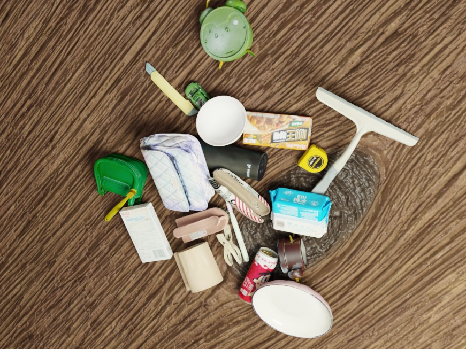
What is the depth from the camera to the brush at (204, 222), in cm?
117.9
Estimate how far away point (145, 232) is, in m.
1.231
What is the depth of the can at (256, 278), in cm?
117.3
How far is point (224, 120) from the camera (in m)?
1.096
